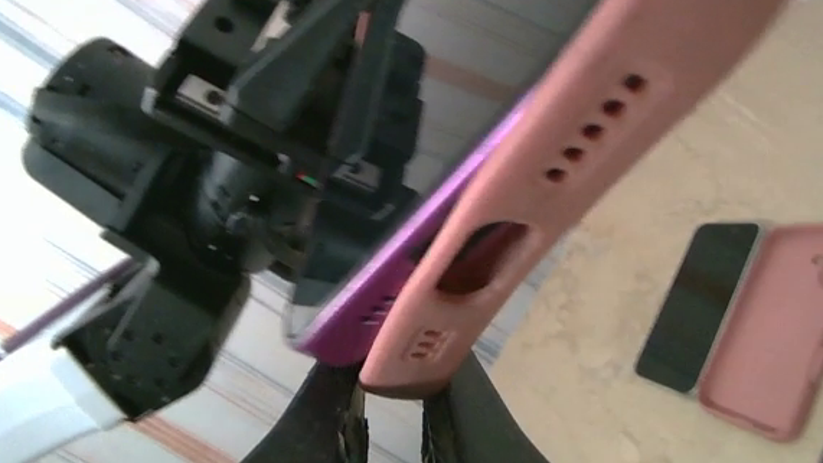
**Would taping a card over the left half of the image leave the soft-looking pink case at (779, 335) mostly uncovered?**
Yes.

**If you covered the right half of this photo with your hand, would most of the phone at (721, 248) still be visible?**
No.

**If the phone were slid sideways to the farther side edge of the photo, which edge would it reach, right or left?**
Left.

